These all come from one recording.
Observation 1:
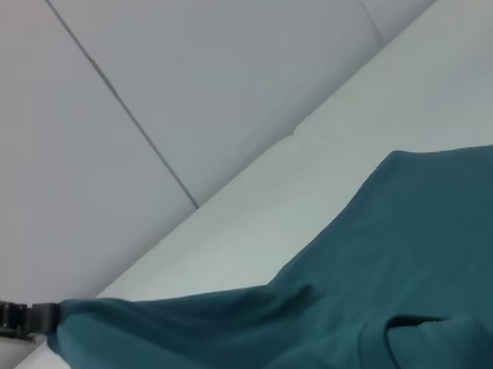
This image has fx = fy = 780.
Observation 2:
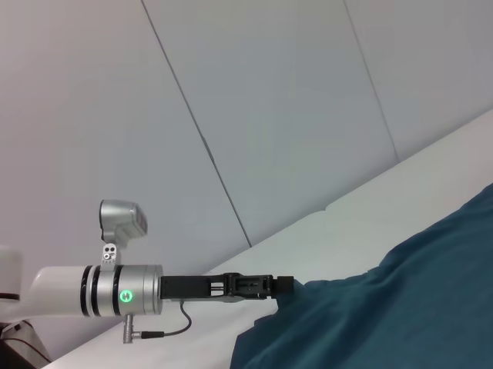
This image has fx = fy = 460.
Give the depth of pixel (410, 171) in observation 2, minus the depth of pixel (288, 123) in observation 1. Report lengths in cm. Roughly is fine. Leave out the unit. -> -19
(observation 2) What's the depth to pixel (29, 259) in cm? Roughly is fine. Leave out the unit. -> 77
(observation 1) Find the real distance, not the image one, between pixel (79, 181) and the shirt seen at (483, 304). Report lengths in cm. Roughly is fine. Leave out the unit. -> 61
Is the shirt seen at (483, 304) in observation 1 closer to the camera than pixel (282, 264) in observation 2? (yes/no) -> yes
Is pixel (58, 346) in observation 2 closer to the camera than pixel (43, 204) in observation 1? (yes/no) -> yes
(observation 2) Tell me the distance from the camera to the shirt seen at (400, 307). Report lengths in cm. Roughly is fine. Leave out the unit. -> 49
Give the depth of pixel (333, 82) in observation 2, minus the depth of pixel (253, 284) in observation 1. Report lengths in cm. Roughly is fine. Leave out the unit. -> 20
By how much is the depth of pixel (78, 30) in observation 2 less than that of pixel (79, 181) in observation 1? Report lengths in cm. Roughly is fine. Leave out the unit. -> 23
